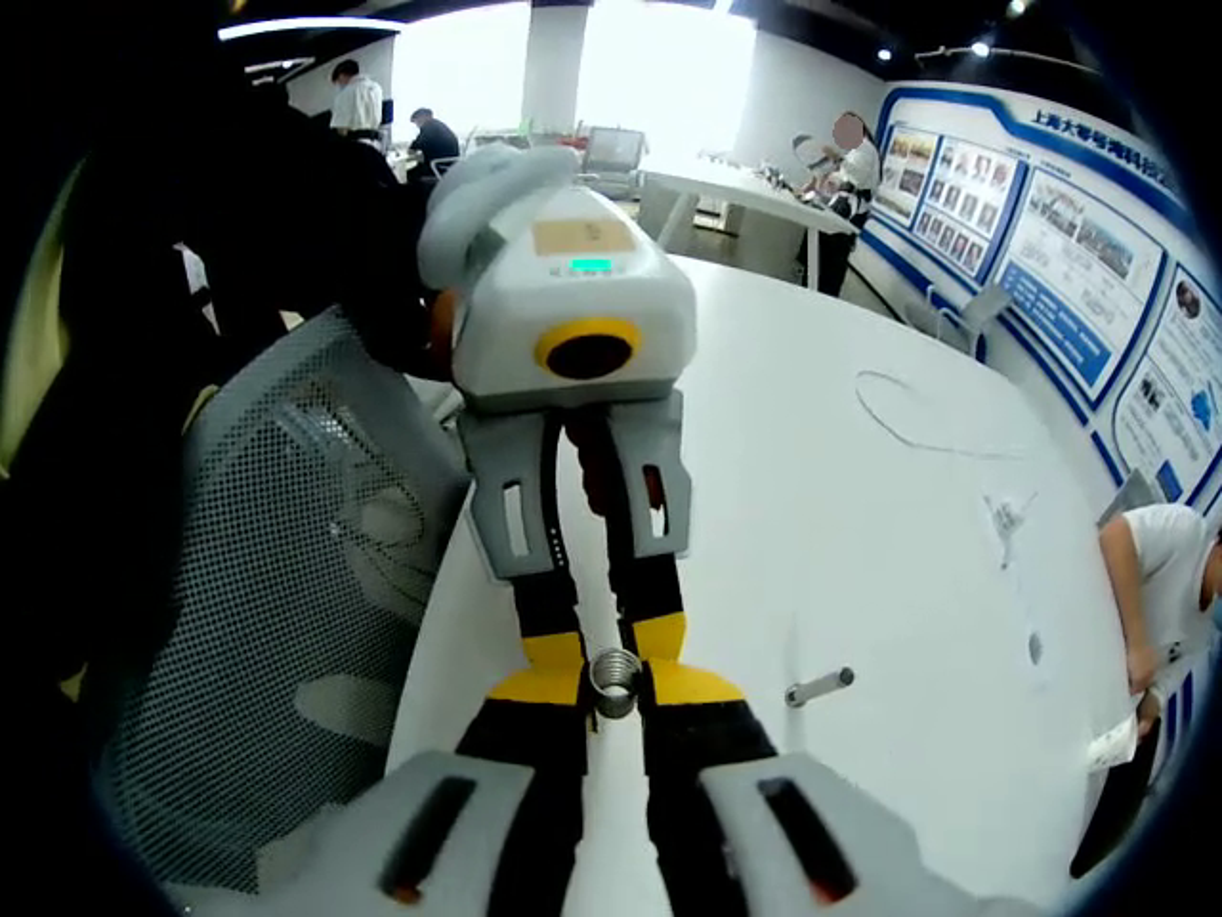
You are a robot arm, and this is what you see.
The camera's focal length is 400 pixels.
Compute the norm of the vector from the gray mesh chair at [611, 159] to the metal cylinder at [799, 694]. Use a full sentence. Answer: The gray mesh chair at [611, 159] and the metal cylinder at [799, 694] are 346.7 centimetres apart.
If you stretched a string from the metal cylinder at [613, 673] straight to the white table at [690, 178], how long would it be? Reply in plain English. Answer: Straight-line distance, the metal cylinder at [613, 673] to the white table at [690, 178]: 215.0 centimetres.
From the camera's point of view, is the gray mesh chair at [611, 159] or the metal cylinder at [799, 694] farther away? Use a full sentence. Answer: For the metal cylinder at [799, 694] versus the gray mesh chair at [611, 159], the deeper object is the gray mesh chair.
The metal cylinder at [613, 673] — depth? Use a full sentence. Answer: As far as I can tell, the metal cylinder at [613, 673] is 11.2 centimetres from the camera.
